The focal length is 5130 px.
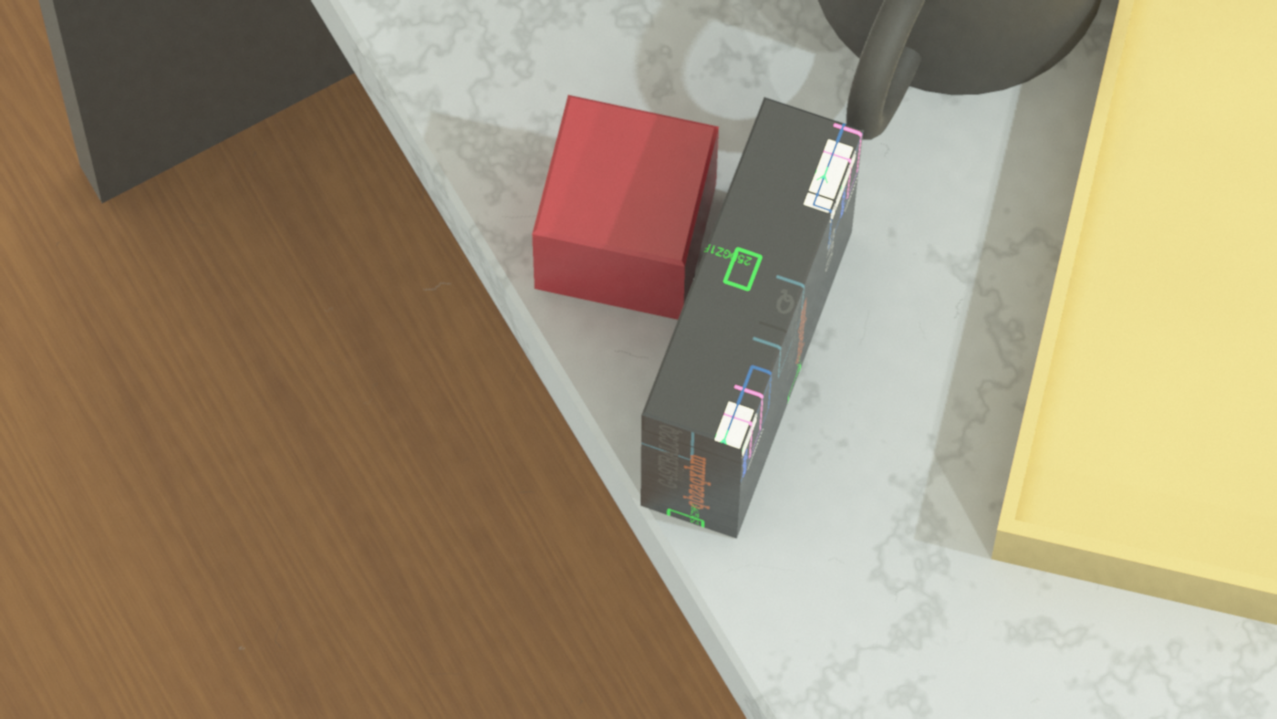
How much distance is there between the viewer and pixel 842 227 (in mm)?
1400

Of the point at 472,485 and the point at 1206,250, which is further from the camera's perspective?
the point at 472,485

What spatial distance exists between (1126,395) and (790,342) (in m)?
0.107

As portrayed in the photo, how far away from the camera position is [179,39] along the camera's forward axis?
2059mm

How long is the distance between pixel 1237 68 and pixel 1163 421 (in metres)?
0.109

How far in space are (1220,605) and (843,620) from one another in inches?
4.02

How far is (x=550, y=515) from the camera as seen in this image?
2108mm

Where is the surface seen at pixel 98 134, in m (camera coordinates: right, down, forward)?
(-0.221, -0.092, 2.095)

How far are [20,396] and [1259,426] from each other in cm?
83.3

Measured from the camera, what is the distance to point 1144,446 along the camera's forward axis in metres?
1.408

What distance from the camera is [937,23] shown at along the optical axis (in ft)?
4.613

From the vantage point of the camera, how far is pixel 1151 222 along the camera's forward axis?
1.432 meters

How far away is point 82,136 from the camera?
2.101 meters

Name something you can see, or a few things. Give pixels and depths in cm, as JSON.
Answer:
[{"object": "box", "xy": [749, 317], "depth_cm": 134.6}]

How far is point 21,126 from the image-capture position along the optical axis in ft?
7.117

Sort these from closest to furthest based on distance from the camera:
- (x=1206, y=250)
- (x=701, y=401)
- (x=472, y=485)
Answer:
(x=701, y=401)
(x=1206, y=250)
(x=472, y=485)

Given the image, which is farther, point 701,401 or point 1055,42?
point 1055,42

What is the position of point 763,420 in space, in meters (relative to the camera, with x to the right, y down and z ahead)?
(0.033, 0.016, 1.363)
